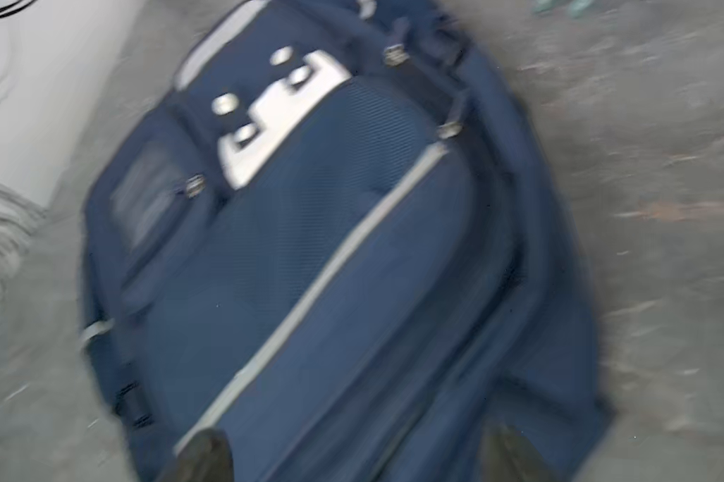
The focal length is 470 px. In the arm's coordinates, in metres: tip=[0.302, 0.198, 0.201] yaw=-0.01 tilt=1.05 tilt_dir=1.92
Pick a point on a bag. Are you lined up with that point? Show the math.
Bag: at (338, 301)
Going straight down, the gripper lands at: (552, 444)
Gap right in the picture ≈ -0.088 m
Gap up in the picture ≈ 0.067 m
Picture right, in the arm's axes = (cos(yaw), sin(yaw)) = (cos(-0.01), sin(-0.01)) = (1.000, -0.010)
Picture up, in the arm's axes = (-sin(yaw), cos(yaw)) = (0.010, 1.000)
Move = gap right × picture right + gap up × picture up = -0.088 × (1.000, -0.010) + 0.067 × (0.010, 1.000) = (-0.087, 0.068) m
New position = tip + move = (0.302, 0.198) + (-0.087, 0.068) = (0.215, 0.266) m
Length of the move = √((-0.087)² + 0.068²) = 0.110 m
Lined up (within 0.02 m)? 0.110 ≥ 0.02, so no
